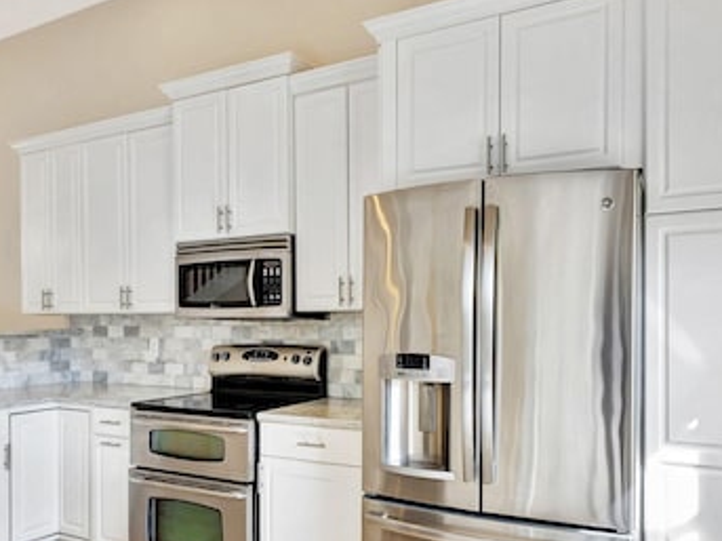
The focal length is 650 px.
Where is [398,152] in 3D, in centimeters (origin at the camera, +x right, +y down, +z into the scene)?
(15, -45, 252)

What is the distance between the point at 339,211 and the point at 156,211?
1215mm

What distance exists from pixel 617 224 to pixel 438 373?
72 centimetres

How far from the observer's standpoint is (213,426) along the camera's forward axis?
2.89 metres

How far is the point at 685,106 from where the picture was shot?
202 centimetres

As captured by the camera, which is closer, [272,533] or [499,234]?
[499,234]

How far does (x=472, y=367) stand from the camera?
208 cm

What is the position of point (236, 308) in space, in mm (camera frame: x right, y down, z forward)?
(-606, 191, 3191)

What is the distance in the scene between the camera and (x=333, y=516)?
8.62 ft

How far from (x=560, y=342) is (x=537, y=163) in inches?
25.0

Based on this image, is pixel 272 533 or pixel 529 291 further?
pixel 272 533

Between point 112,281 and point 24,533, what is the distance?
1423 millimetres

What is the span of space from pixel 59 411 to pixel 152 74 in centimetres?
212

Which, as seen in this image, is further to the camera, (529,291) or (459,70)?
(459,70)

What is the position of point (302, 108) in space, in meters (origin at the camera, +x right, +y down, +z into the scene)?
(-0.27, -0.75, 3.10)

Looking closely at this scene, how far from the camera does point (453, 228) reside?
2155 millimetres

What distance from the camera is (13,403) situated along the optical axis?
3.38m

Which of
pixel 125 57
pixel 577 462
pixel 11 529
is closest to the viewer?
pixel 577 462

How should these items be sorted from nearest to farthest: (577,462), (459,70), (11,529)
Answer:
(577,462)
(459,70)
(11,529)

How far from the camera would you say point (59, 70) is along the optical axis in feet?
15.1

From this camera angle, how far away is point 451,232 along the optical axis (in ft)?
7.09

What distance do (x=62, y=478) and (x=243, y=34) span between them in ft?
8.79

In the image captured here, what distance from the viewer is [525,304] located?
6.70 ft
